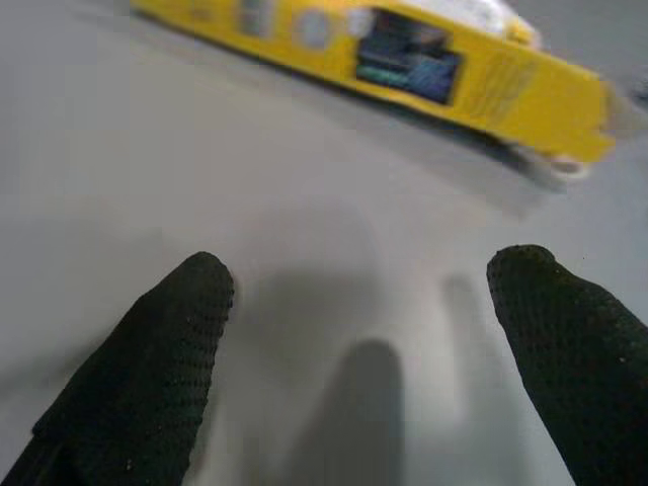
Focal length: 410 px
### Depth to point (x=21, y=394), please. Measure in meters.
around 0.087 meters

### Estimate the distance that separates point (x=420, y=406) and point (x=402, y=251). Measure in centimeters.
around 5.2 centimeters

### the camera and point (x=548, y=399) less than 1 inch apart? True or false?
false

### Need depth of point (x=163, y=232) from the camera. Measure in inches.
around 4.6 inches

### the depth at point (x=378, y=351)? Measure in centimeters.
around 12.1 centimeters

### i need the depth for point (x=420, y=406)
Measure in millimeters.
around 117 millimeters

